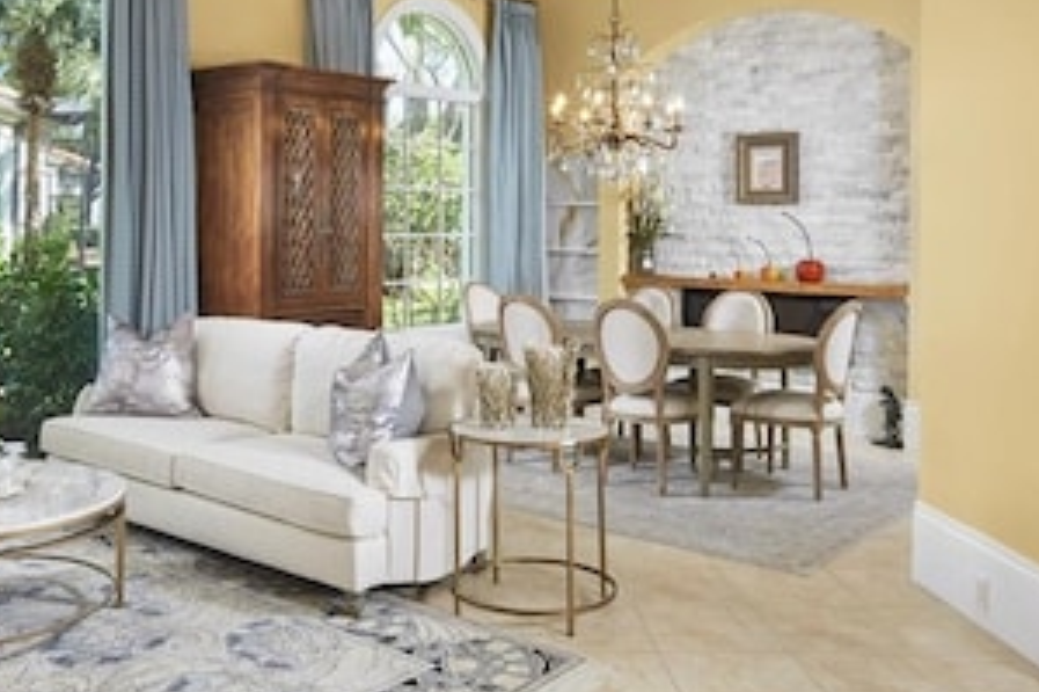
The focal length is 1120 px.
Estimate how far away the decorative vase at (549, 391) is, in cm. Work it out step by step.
Endpoints: (546, 345), (554, 427)
True size ≈ 28.8 cm
Size in pixels = √((554 − 546)² + (427 − 345)²) = 82 px
Distance from the camera = focal length × true size ÷ size in pixels = 1120 × 28.8 ÷ 82 = 393.4 cm
